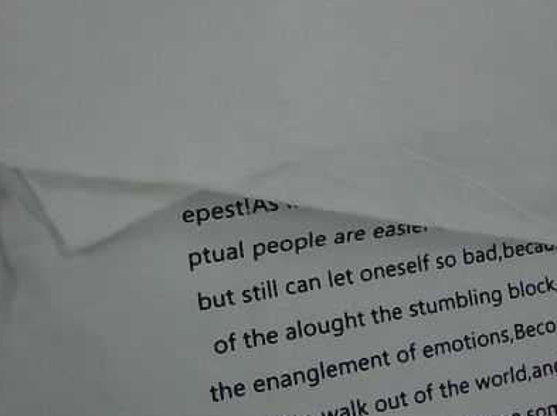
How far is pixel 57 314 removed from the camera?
30.1 cm

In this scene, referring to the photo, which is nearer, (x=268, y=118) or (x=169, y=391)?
(x=169, y=391)

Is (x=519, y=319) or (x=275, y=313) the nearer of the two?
(x=275, y=313)

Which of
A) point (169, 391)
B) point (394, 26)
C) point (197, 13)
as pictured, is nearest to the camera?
point (169, 391)

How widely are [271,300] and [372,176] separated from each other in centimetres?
8.4

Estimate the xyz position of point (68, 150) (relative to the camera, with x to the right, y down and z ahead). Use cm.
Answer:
(-10.1, -2.8, 31.1)

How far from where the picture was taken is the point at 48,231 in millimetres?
305

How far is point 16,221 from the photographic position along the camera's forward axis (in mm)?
301

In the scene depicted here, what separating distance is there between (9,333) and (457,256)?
0.23 metres

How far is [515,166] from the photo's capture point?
1.231 feet

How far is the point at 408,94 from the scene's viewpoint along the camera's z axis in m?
0.36

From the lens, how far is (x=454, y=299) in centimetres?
36.0

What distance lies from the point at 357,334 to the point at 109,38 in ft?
0.64

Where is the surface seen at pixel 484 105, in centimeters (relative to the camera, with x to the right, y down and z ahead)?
(11.5, -5.8, 37.5)

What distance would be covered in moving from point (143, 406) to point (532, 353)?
0.21m

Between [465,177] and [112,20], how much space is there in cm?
20.4

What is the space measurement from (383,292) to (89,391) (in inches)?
6.11

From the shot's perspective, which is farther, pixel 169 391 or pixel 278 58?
pixel 278 58

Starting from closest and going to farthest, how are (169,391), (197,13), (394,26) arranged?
(169,391)
(197,13)
(394,26)

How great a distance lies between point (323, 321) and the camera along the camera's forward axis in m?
0.34

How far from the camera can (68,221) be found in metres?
0.31

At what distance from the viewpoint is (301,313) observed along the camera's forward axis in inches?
13.24

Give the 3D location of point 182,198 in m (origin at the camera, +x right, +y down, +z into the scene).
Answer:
(-0.048, -0.005, 0.324)
